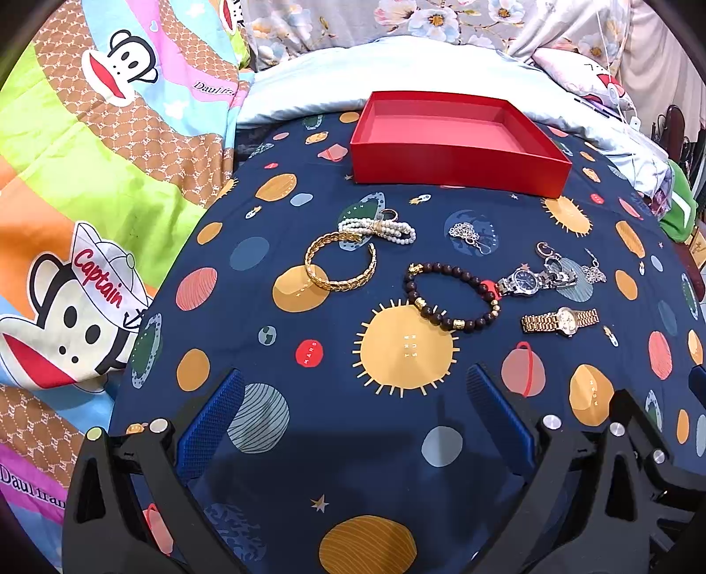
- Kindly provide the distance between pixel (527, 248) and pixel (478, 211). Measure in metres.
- Around 0.059 m, point to point.
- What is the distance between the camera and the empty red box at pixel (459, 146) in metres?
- 0.219 m.
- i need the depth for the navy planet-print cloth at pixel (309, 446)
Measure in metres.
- The camera is 0.140 m from the navy planet-print cloth at pixel (309, 446).
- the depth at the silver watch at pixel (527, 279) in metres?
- 0.182 m from the camera.
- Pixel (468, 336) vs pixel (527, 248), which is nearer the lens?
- Pixel (468, 336), I think.
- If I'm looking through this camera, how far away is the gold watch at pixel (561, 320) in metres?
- That's 0.157 m.
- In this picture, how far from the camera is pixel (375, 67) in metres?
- It's roughly 0.565 m from the lens.
